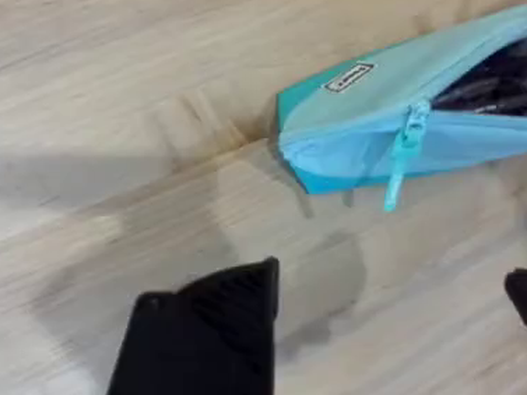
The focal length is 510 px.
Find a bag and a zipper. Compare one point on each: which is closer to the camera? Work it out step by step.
Bag: pixel (459, 99), depth ≈ 37.5 cm
Zipper: pixel (406, 147), depth ≈ 30.6 cm
Compare the depths: 30.6 < 37.5
Answer: zipper
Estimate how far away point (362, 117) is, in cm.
29.7
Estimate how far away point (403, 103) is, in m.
0.290
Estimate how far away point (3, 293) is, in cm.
30.7
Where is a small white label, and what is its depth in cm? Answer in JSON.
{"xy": [359, 70], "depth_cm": 33.8}
